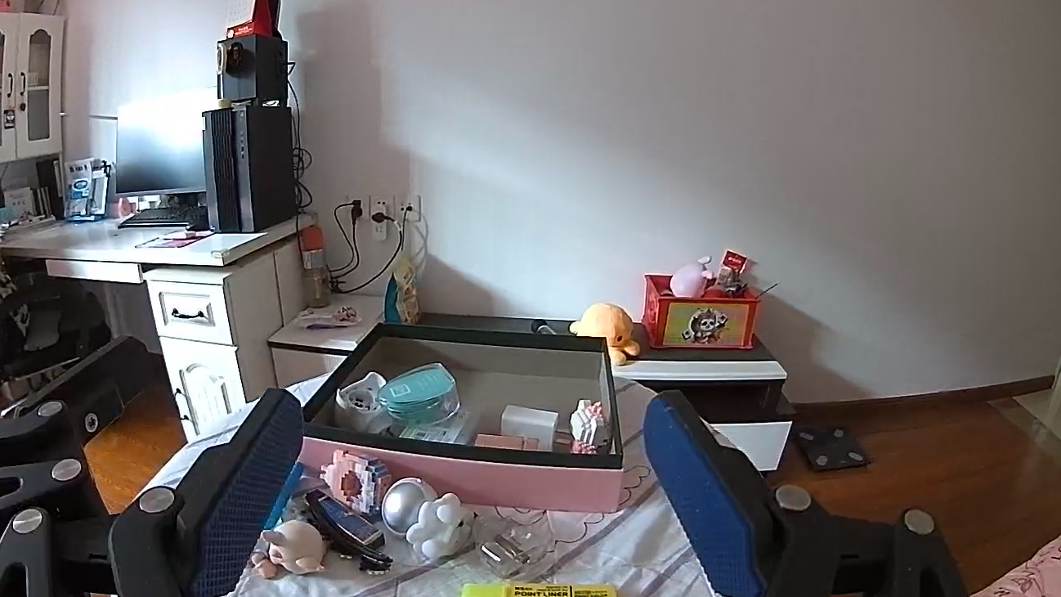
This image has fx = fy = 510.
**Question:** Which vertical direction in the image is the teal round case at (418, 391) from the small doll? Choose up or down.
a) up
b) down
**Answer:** a) up

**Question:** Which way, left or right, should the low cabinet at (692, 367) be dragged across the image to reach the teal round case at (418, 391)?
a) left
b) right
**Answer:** a) left

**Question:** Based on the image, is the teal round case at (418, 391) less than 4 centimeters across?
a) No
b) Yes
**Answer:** a) No

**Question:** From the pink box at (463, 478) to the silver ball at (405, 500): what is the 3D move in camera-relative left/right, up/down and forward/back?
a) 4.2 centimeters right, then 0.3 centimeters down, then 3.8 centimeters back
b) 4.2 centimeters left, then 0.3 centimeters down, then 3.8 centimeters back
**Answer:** b) 4.2 centimeters left, then 0.3 centimeters down, then 3.8 centimeters back

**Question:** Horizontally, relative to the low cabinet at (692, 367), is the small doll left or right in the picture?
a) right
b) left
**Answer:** b) left

